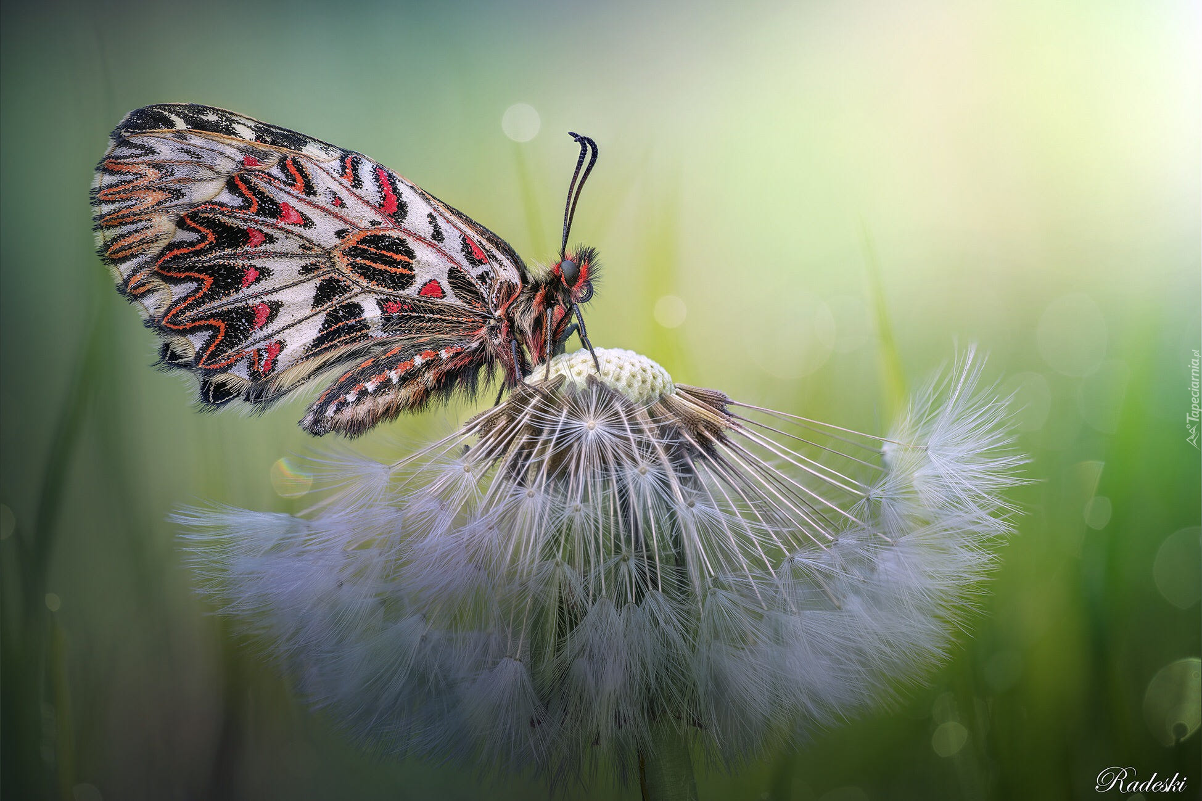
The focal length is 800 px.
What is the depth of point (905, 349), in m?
0.05
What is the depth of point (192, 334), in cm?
4.3
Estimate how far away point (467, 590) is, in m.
0.04
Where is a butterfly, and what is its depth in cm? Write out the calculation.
Position in the image: (319, 269)
Opposite edges: (92, 201), (589, 349)
Size in the image = √((589 - 92)² + (349 - 201)²) = 519 px
Actual size ≈ 2.8 cm
Distance from the camera = focal length × actual size / size in the image = 800 × 2.8 / 519 = 4.3 cm
